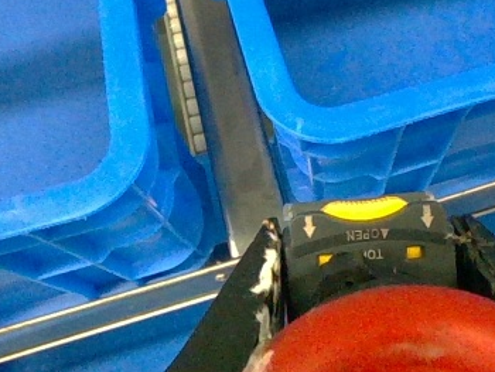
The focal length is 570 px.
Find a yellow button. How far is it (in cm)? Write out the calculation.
Pixel: (374, 208)
Endpoints: (324, 213), (405, 206)
Size in pixels = sqrt((405 - 324)^2 + (213 - 206)^2) = 81 px
True size: about 1.3 cm
Distance from the camera = focal length * true size / size in pixels = 570 * 1.3 / 81 = 9.1 cm
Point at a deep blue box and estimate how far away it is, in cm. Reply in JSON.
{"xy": [28, 180], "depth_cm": 37.9}
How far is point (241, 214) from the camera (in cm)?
34.5
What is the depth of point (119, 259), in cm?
28.7
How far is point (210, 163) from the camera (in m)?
0.360
